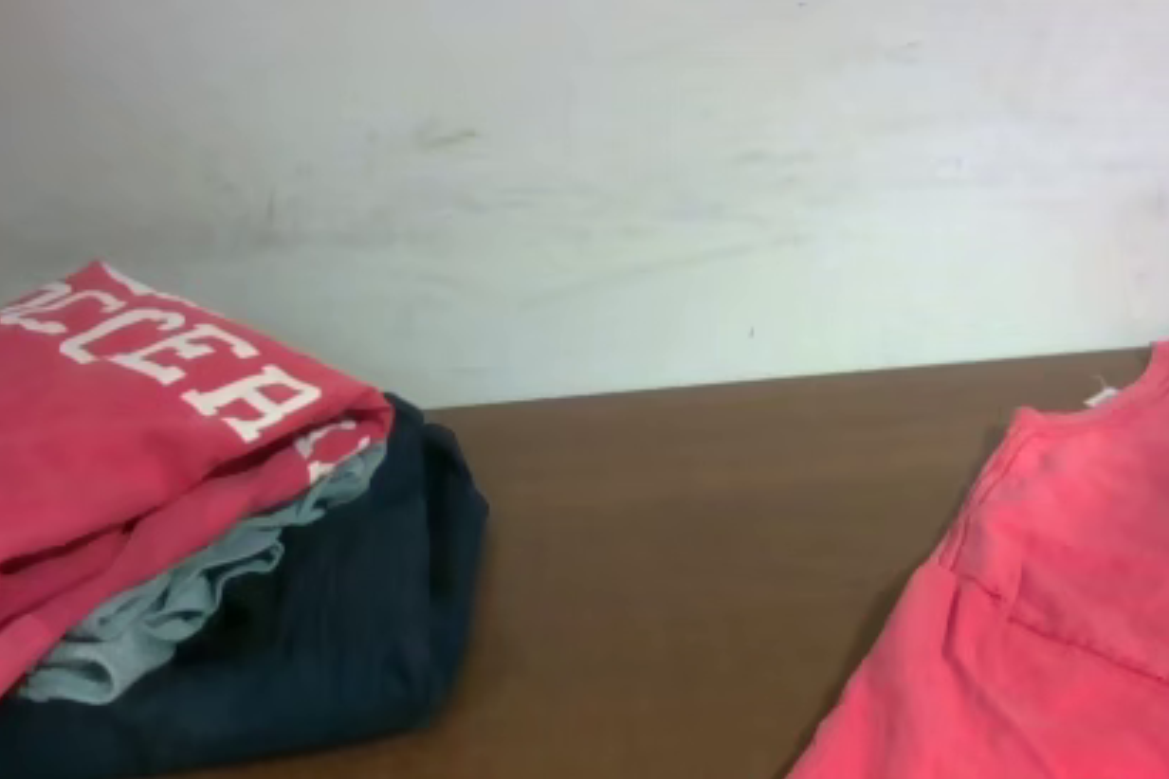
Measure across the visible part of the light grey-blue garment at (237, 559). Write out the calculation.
True size ≈ 17.8 cm
Edges: (40, 699), (380, 459)
Size in the image = √((380 - 40)² + (699 - 459)²) = 416 px
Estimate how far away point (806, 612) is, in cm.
40.7
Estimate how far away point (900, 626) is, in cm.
38.1
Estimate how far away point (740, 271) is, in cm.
59.8
